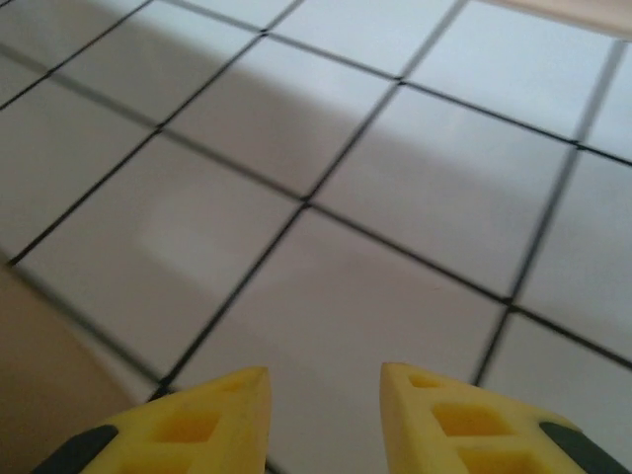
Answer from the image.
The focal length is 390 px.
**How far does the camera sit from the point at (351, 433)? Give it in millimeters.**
Approximately 138 millimeters.

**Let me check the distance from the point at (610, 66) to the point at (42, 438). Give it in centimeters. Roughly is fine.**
Approximately 33 centimeters.

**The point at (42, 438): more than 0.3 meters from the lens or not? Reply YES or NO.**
NO.

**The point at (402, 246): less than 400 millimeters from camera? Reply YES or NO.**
YES.

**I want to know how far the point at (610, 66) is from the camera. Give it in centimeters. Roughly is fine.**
Approximately 22 centimeters.

